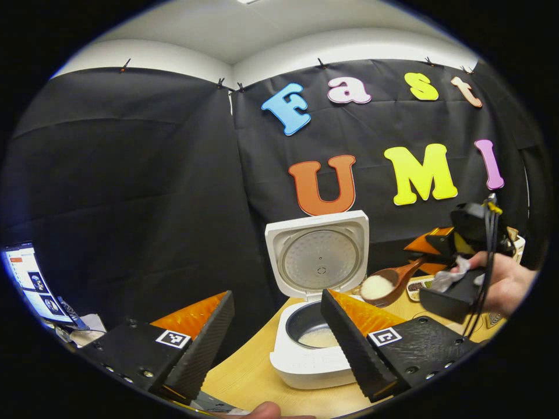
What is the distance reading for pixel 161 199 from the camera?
24.77 inches

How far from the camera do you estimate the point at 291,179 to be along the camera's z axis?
877 millimetres

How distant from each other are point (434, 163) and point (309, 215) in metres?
0.666

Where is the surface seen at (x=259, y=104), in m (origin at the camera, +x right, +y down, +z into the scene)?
(-0.113, -0.687, 0.908)

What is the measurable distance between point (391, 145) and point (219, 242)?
0.925 metres

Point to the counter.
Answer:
(247, 378)

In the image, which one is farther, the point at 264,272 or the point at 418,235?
the point at 264,272

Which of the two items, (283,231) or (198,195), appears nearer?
(283,231)

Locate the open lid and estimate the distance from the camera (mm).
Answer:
(318,256), 412 mm

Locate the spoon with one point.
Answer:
(388, 282)

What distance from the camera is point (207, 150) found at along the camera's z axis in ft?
2.614

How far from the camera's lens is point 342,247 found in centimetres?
39.5

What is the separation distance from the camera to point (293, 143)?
0.862 meters

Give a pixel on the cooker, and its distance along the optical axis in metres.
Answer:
(311, 349), 0.262 metres

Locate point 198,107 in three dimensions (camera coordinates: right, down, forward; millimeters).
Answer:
(-418, -593, 754)

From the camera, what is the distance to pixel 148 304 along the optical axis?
0.508 m

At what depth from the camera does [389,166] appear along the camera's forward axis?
689 millimetres

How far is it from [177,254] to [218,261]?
19.4 centimetres

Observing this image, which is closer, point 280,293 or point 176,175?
point 176,175

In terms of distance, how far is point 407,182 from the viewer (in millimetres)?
657

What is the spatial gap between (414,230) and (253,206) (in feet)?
2.587
